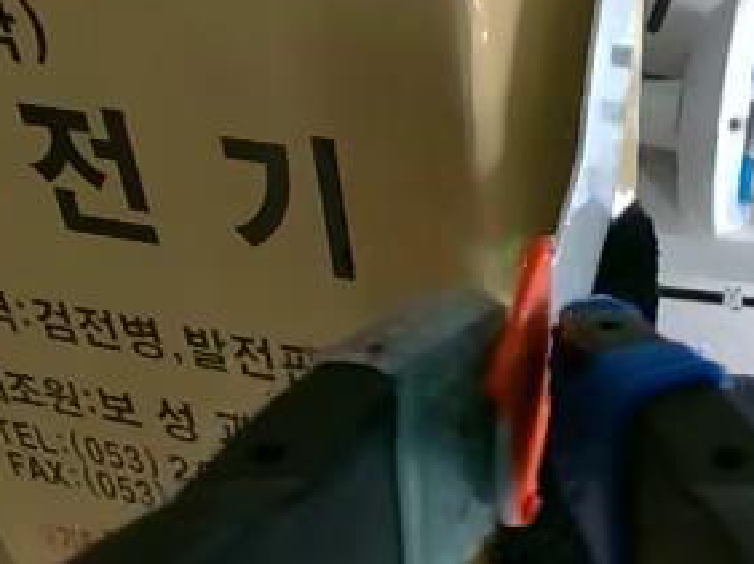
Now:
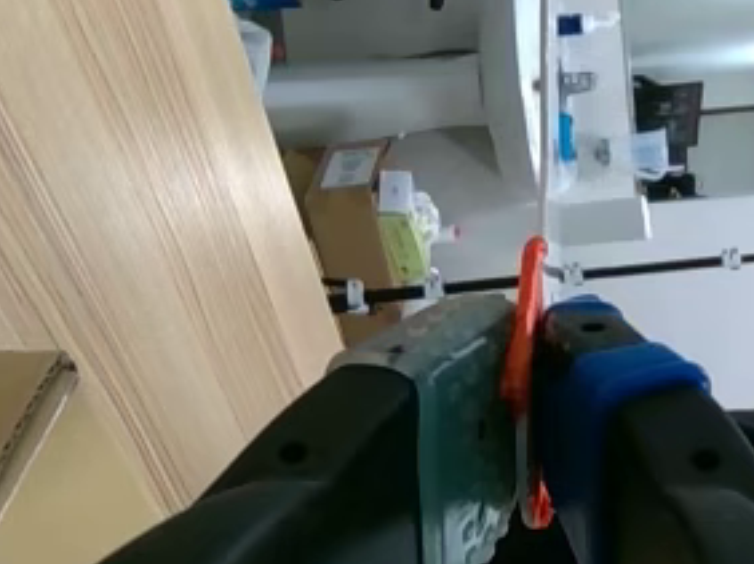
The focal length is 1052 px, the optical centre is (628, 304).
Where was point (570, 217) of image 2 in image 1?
[736, 252]
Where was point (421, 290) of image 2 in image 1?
hidden
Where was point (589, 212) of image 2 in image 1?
out of view
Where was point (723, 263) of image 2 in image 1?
out of view
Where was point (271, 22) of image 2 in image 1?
hidden
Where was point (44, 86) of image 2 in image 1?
out of view
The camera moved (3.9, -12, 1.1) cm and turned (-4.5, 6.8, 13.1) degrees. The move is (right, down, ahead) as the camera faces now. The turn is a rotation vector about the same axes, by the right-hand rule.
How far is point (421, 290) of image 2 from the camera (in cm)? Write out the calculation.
Same point in image 1: hidden, so can't triangulate
Depth ≈ 182.8 cm
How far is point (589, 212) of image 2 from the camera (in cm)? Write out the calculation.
Same point in image 1: out of view, so can't triangulate
Depth ≈ 225.5 cm
